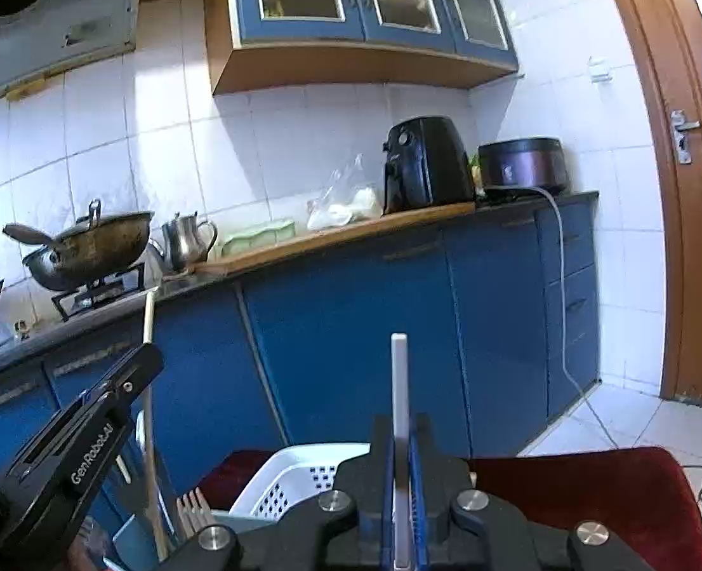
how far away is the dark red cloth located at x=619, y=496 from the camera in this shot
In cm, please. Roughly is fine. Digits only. 25
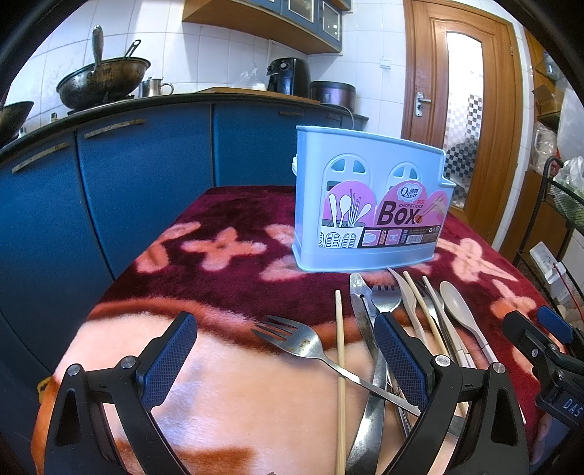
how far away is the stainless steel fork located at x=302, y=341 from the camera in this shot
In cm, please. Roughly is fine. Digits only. 13
